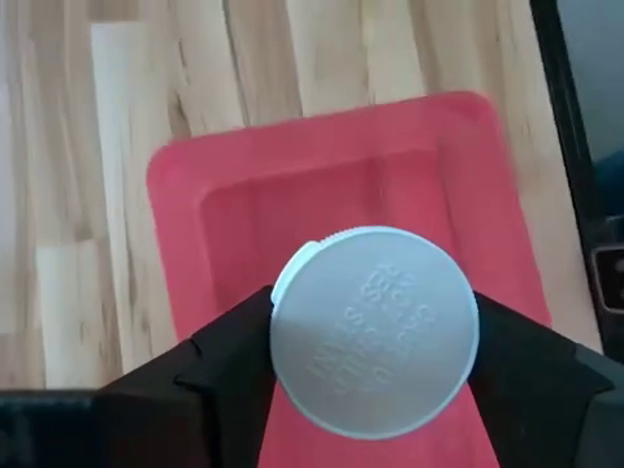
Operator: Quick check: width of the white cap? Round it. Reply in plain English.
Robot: 4 cm, roughly.
